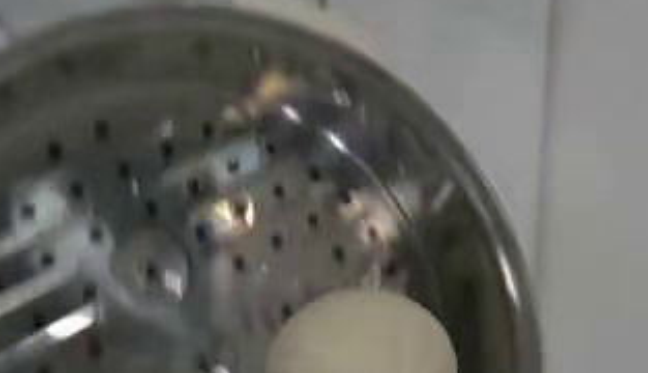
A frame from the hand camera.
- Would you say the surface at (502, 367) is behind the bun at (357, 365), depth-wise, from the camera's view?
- yes
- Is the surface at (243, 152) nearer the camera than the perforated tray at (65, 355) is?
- no
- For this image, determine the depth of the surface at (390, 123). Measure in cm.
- 34.3 centimeters
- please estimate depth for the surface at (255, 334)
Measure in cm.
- 34.2 centimeters
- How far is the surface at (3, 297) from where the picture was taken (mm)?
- 303 millimeters
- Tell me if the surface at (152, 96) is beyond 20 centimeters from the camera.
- yes
